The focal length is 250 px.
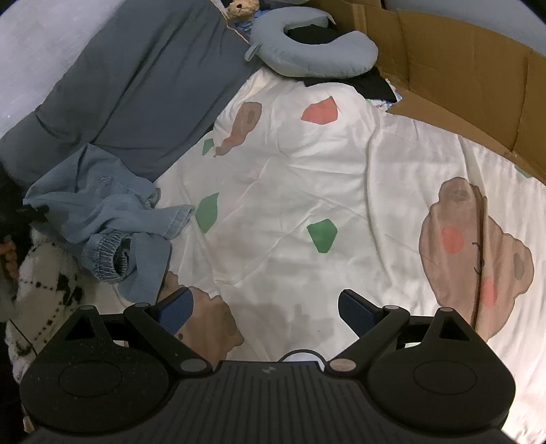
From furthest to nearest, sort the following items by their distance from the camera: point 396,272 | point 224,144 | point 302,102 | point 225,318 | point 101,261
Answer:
point 224,144
point 302,102
point 101,261
point 225,318
point 396,272

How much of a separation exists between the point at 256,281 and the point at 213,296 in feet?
0.223

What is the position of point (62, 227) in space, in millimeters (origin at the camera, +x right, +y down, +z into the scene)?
(-456, -6, 411)

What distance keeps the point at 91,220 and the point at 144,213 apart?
157 mm

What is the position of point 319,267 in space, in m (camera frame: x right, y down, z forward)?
(0.061, 0.047, 0.321)

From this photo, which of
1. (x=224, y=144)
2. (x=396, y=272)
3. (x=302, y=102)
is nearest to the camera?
(x=396, y=272)

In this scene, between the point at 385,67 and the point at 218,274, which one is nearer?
the point at 218,274

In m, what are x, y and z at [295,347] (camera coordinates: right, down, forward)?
(0.027, 0.137, 0.275)

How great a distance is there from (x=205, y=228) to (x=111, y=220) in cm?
19.5

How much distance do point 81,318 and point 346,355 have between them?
90 mm

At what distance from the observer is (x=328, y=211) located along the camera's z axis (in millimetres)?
361

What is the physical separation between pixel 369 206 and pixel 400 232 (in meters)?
0.058

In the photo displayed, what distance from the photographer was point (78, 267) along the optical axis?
1.590 ft

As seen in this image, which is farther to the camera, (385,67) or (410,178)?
(385,67)

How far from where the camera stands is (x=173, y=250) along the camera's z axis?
421mm

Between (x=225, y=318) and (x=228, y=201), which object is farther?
(x=228, y=201)

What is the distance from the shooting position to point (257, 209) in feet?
1.336

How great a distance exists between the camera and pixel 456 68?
316 mm

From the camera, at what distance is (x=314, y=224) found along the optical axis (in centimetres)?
35.9

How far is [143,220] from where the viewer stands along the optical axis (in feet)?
1.363

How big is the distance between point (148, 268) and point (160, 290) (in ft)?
0.137

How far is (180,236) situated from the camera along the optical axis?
1.404 feet

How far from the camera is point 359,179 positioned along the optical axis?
0.369 metres
